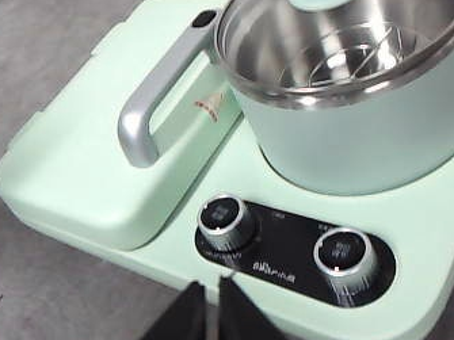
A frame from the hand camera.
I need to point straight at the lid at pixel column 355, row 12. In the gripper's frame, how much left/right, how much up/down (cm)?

You'd move 8.2 centimetres right and 2.2 centimetres up.

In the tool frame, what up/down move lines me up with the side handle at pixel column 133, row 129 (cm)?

The gripper should go 6.2 centimetres down.

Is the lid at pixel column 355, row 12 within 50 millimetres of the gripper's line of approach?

no

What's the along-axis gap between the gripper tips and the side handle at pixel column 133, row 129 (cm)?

28.8 centimetres forward.

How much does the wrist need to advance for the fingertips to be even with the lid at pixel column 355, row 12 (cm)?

Something like 24.5 centimetres.

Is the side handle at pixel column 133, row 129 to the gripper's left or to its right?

Looks like left.

